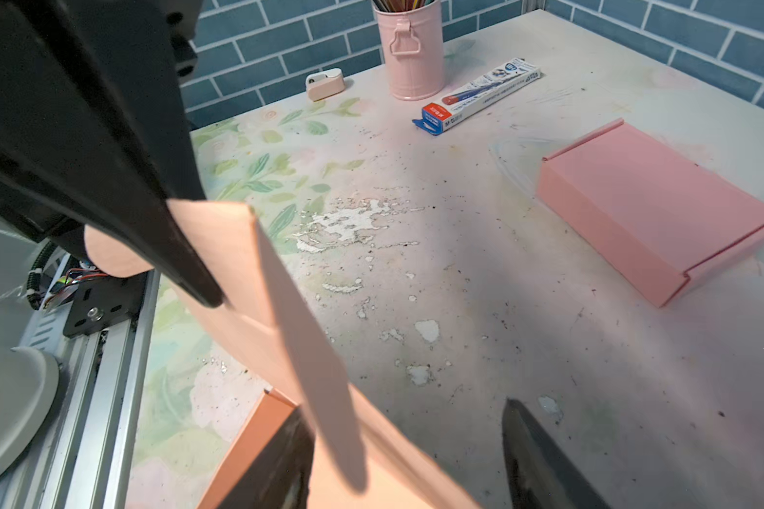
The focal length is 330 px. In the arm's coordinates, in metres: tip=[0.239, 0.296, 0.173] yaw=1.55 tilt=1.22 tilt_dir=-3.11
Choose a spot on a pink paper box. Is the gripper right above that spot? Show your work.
Pink paper box: at (664, 218)
Spot straight below the gripper: (432, 495)
Error right in the image ≈ 0.201 m
Error up in the image ≈ 0.157 m
Image right, in the arm's axes = (cos(yaw), sin(yaw)) = (cos(1.55), sin(1.55)) = (0.021, 1.000)
Image up, in the arm's axes = (-sin(yaw), cos(yaw)) = (-1.000, 0.021)
Move = error right × image right + error up × image up = 0.201 × (0.021, 1.000) + 0.157 × (-1.000, 0.021) = (-0.153, 0.204) m
New position = tip + move = (0.239, 0.296) + (-0.153, 0.204) = (0.086, 0.500) m
Distance to move = √((-0.153)² + 0.204²) = 0.255 m
Lined up (within 0.02 m)? 0.255 ≥ 0.02, so no
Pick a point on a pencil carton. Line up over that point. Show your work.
Pencil carton: at (444, 113)
Spot straight below the gripper: (432, 495)
Error right in the image ≈ 0.047 m
Error up in the image ≈ 0.388 m
Image right, in the arm's axes = (cos(yaw), sin(yaw)) = (cos(1.55), sin(1.55)) = (0.021, 1.000)
Image up, in the arm's axes = (-sin(yaw), cos(yaw)) = (-1.000, 0.021)
Move = error right × image right + error up × image up = 0.047 × (0.021, 1.000) + 0.388 × (-1.000, 0.021) = (-0.387, 0.055) m
New position = tip + move = (0.239, 0.296) + (-0.387, 0.055) = (-0.148, 0.351) m
Distance to move = √((-0.387)² + 0.055²) = 0.391 m
Lined up already (within 0.02 m)? 0.391 ≥ 0.02, so no
